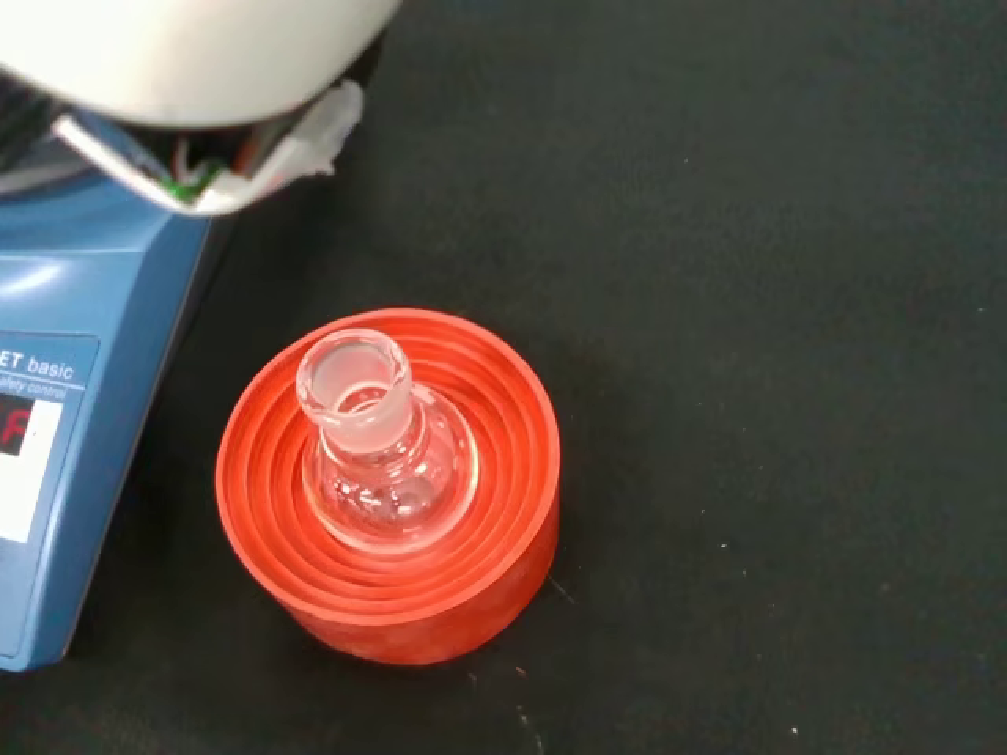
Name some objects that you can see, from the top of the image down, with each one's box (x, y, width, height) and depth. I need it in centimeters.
blue hotplate stirrer: [0, 160, 219, 510]; 27.9 cm
red flask stand: [216, 310, 344, 355]; 24.5 cm
clear glass flask: [296, 329, 184, 225]; 24.4 cm

